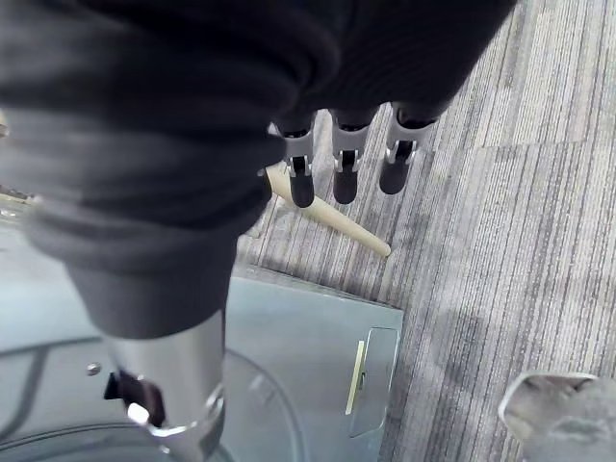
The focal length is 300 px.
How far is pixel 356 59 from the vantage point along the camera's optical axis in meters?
0.07

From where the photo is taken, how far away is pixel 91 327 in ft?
0.53

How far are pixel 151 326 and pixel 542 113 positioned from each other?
56.2cm

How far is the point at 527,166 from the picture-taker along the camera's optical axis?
16.54 inches

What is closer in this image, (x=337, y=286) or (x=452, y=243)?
(x=452, y=243)

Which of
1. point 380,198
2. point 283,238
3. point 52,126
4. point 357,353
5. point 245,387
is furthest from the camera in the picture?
point 283,238

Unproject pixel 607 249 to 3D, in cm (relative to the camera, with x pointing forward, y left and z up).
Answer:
(34.5, -36.0, -0.5)

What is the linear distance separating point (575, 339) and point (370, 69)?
1.414 feet

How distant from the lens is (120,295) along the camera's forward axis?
2.29 inches

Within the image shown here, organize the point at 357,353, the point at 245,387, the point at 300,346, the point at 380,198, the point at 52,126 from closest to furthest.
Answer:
the point at 52,126 < the point at 245,387 < the point at 300,346 < the point at 357,353 < the point at 380,198

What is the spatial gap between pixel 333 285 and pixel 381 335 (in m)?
0.19

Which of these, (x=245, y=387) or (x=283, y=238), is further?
(x=283, y=238)

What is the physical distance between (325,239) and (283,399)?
0.39 meters

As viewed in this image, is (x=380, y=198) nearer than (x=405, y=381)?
No

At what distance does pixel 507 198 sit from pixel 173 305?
49.2 centimetres

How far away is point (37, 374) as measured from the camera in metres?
0.14

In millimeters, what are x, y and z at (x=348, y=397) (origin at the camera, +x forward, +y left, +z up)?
(343, -62, -172)

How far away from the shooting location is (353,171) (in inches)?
6.83

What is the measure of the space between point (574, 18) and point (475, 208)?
0.31m

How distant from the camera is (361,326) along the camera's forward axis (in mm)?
354

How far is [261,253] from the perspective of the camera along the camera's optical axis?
0.74 m

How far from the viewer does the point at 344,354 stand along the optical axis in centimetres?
32.9

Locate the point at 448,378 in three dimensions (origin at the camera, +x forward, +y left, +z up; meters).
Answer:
(0.411, -0.208, -0.179)
